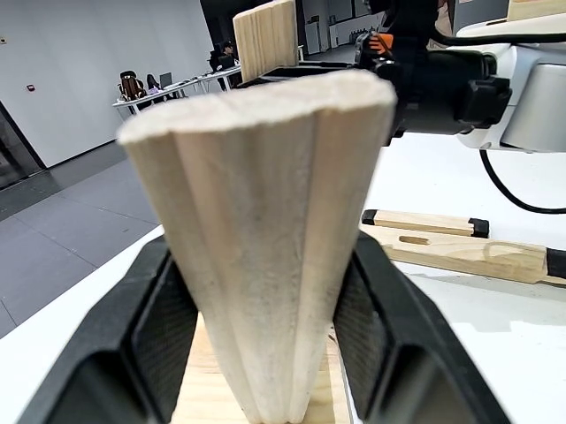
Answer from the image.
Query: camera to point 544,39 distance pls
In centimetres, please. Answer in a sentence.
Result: From the lens, point 544,39 is about 14.3 cm away.
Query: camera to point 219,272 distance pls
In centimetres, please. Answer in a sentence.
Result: From the lens, point 219,272 is about 6.3 cm away.
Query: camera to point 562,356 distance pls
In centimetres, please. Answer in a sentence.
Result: From the lens, point 562,356 is about 18.3 cm away.
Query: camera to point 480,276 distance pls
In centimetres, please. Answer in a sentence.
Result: From the lens, point 480,276 is about 25.4 cm away.
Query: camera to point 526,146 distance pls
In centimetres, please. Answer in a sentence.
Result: From the lens, point 526,146 is about 16.1 cm away.
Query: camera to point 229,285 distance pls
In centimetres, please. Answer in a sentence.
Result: From the lens, point 229,285 is about 6.5 cm away.
